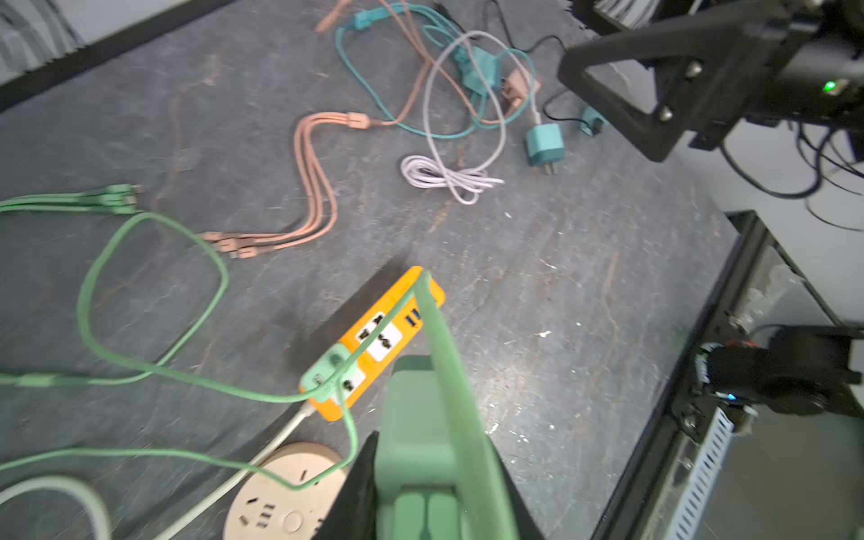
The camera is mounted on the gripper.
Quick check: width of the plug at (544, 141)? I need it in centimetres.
4.9cm
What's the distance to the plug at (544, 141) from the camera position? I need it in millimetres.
399mm
